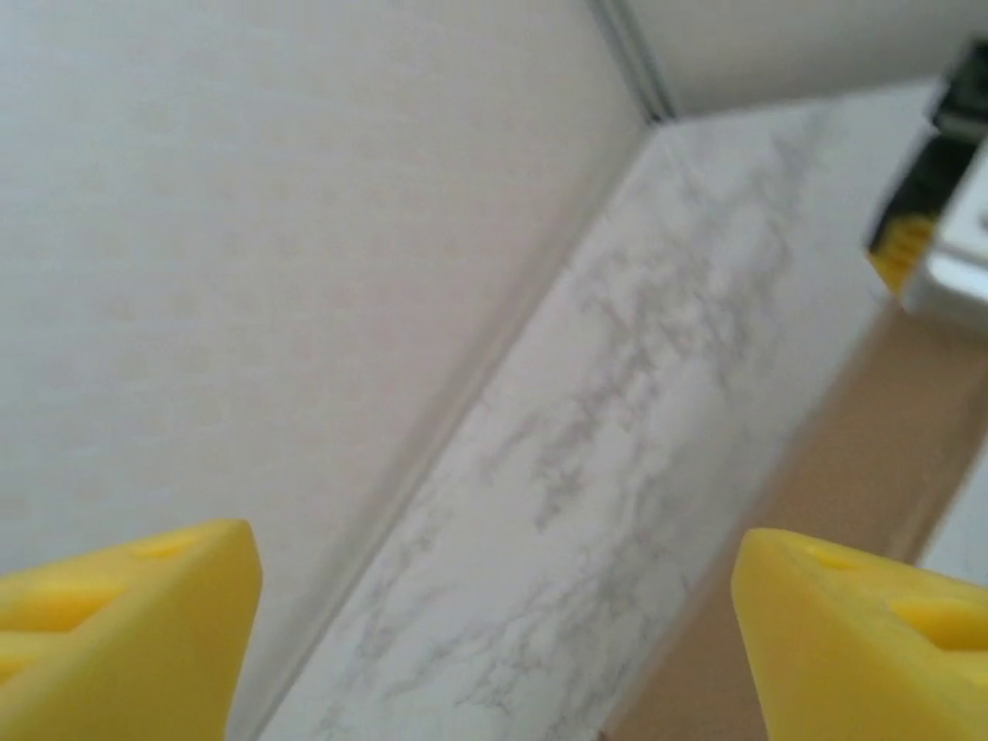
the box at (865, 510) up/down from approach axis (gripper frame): down by 0.066 m
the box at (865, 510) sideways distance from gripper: right by 0.122 m
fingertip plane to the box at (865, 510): 0.084 m
